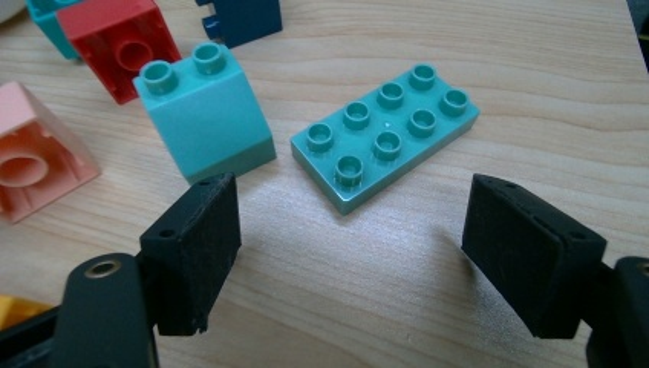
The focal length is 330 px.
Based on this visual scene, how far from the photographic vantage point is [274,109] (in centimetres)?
13.4

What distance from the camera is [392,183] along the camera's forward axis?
11.7 centimetres

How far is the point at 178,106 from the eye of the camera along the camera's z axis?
0.325ft

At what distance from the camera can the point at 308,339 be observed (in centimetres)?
9.3

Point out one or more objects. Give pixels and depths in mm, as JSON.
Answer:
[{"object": "pink brick", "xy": [31, 154], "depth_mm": 100}, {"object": "flat teal plate", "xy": [386, 134], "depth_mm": 110}, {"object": "red brick", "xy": [115, 42], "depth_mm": 121}, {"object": "sloped teal brick", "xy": [204, 115], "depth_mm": 102}]

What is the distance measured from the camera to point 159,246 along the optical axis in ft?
0.198

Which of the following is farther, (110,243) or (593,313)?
(110,243)

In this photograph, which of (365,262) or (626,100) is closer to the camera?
(365,262)

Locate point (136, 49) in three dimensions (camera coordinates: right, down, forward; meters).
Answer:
(-0.073, -0.052, 0.128)

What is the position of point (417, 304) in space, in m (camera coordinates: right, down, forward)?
(0.027, 0.035, 0.098)

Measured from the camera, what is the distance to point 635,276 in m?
0.054

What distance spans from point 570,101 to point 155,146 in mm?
166

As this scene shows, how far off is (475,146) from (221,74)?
0.307 feet

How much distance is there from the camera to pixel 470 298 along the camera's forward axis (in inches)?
3.87

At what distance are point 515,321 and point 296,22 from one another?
5.96 inches

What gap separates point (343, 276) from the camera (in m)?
0.102

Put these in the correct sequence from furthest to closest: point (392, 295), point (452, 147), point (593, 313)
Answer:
point (452, 147) → point (392, 295) → point (593, 313)

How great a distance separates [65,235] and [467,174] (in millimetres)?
139
